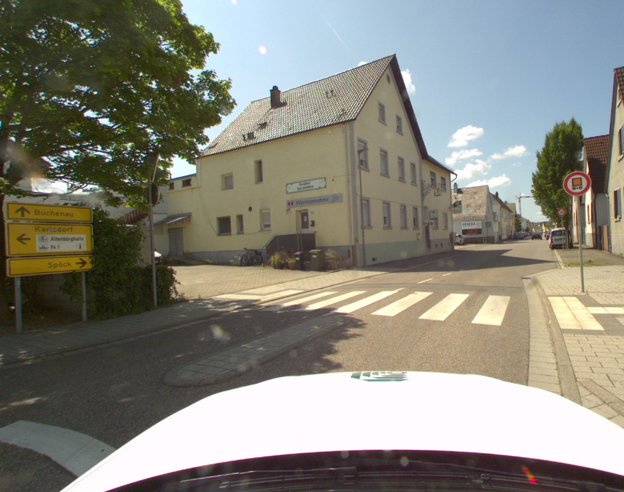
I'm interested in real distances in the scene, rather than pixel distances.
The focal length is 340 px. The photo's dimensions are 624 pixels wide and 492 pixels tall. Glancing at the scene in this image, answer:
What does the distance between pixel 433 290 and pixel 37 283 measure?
400 inches

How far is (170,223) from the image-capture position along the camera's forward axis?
2620 cm

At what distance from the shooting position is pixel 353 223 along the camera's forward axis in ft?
60.9

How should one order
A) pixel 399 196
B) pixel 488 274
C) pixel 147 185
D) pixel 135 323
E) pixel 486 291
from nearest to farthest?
pixel 135 323
pixel 486 291
pixel 147 185
pixel 488 274
pixel 399 196

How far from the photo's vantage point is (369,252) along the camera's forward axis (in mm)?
19831

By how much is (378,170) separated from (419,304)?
15.2m

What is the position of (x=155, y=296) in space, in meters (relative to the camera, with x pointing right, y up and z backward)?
(-3.99, -1.32, -10.04)

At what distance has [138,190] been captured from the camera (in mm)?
10712

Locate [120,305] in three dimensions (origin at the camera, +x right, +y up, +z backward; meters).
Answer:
(-4.50, -1.43, -9.40)

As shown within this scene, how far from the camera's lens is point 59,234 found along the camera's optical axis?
27.7ft

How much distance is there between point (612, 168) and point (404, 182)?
41.3 ft

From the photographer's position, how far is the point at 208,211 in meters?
26.0

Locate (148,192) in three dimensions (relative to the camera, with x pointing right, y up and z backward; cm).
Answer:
(-413, 140, -994)

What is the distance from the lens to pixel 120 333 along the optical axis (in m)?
7.28

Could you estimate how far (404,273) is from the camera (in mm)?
14730

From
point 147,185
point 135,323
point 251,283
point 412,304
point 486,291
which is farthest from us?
point 251,283

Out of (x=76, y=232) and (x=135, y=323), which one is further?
(x=76, y=232)

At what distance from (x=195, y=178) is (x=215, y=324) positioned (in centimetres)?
2130

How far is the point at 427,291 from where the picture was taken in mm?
9089

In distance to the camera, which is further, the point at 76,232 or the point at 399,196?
the point at 399,196

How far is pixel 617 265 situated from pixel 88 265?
1708 centimetres

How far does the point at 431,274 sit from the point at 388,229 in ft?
29.3

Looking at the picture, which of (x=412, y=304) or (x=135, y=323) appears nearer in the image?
(x=412, y=304)
